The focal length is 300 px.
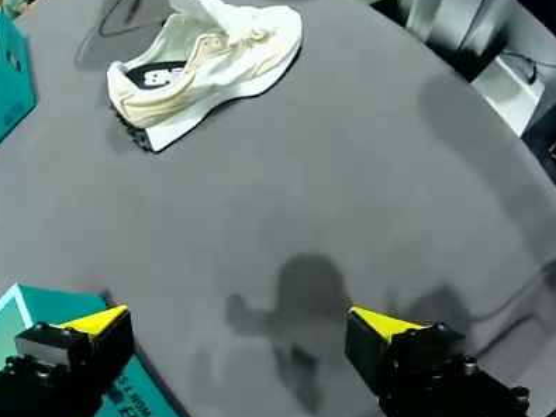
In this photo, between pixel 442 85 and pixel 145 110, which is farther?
pixel 442 85

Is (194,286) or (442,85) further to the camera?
(442,85)

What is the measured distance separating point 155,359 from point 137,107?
28.3 centimetres

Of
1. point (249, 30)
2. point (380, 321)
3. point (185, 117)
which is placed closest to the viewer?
point (380, 321)

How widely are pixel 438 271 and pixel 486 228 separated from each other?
97 mm

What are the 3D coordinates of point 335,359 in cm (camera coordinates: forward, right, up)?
(28.1, 6.3, -15.8)

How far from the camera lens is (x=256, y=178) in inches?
13.52

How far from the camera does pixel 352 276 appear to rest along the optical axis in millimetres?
308

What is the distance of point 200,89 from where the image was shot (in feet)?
1.031

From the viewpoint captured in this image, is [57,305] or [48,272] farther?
[48,272]

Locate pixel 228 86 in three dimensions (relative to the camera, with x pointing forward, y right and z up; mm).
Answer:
(344, -59, 151)

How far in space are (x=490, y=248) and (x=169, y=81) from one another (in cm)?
45.1

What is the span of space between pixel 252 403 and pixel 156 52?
42.4 cm

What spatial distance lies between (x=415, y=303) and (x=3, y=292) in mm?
571

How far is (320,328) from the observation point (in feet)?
0.956

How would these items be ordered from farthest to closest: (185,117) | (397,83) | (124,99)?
(397,83), (185,117), (124,99)

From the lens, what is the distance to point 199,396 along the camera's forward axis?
0.268m

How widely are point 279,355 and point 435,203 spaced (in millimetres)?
252

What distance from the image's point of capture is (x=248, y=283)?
1.008 feet

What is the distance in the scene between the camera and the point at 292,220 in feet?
1.073

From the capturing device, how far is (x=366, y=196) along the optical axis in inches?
13.16

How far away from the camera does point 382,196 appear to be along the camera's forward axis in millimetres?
334

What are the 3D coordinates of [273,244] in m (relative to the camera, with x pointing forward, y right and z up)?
(0.320, -0.004, -0.039)
